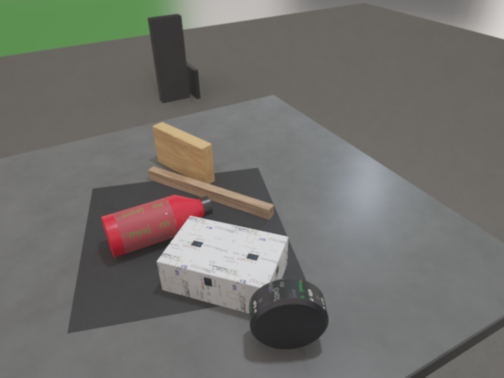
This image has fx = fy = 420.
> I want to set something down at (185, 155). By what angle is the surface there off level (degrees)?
90
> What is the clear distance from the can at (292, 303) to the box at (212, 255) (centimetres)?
1.1
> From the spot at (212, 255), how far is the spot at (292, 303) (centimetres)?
13.7
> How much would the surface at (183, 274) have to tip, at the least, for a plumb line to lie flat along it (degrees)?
0
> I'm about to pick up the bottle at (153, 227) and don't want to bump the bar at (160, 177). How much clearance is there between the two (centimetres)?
3.7
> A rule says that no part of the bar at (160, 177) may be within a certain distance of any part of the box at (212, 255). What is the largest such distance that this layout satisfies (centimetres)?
8.7
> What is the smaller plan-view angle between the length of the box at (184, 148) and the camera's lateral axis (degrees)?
41
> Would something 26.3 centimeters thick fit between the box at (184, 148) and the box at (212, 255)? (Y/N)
N.
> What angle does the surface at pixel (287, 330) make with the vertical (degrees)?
0
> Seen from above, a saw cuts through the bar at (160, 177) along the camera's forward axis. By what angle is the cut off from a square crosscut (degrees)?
29
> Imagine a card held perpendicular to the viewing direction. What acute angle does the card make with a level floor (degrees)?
55
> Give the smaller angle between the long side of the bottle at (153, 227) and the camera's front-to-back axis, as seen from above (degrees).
62
